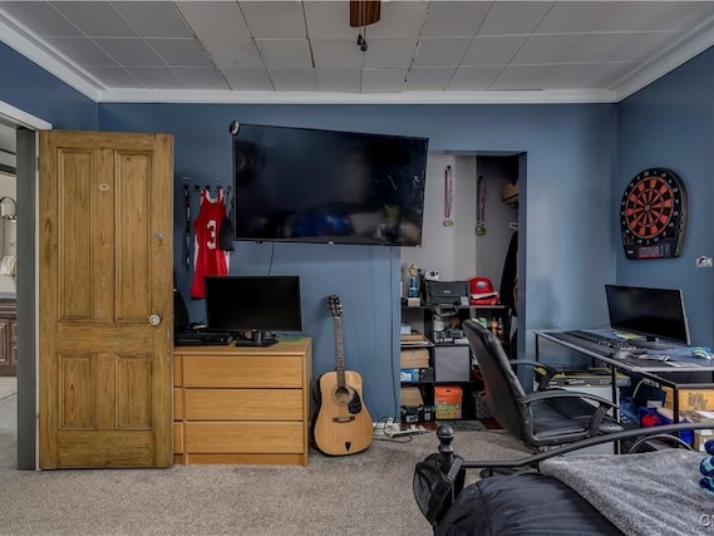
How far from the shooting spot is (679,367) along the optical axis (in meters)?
2.09

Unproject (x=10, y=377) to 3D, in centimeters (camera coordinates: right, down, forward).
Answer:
(-388, 122, 450)

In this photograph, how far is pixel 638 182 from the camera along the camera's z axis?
302 cm

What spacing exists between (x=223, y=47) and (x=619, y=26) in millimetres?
2356

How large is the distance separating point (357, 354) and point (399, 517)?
1.30 metres

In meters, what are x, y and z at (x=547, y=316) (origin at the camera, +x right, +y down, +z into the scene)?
(1.53, 0.39, 3.33)

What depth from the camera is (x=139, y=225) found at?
2.64 m

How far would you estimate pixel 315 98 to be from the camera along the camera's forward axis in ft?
10.6

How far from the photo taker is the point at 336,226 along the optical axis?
2.80m

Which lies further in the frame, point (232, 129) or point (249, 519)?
point (232, 129)

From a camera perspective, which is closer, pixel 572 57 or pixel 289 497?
pixel 289 497

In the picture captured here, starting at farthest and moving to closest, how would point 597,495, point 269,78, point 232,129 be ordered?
point 269,78 > point 232,129 > point 597,495

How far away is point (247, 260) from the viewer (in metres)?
3.20

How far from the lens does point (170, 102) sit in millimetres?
3195

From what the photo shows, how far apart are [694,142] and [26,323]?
437cm

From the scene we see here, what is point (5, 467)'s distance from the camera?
103 inches

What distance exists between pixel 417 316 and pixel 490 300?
660 mm

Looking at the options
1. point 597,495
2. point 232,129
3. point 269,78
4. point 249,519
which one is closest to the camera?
point 597,495

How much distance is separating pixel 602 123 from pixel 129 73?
3.62m

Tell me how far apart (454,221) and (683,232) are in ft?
5.70

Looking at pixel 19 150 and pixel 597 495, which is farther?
pixel 19 150

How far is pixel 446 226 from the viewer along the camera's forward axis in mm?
3917

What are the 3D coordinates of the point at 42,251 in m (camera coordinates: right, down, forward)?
(-2.02, -0.10, 2.59)
